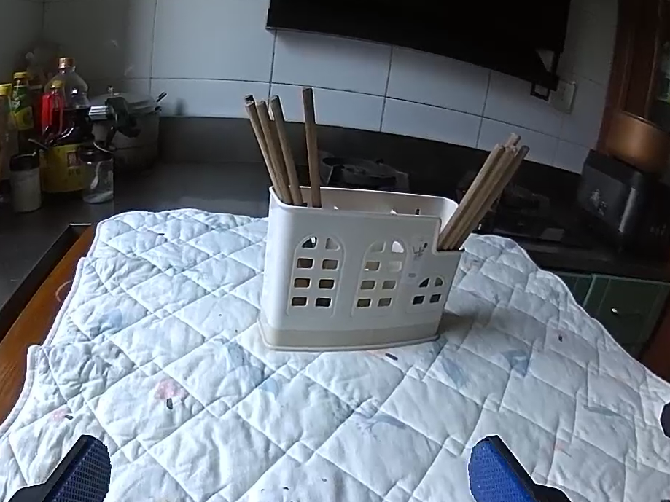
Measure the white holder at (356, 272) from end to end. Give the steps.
True size ~ 15.6 cm
Endpoints: (356, 349), (367, 190)
Size in pixels = sqrt((367 - 356)**2 + (349 - 190)**2) = 159 px
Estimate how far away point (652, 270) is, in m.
0.938
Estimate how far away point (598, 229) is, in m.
1.030
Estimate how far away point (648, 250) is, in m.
0.969
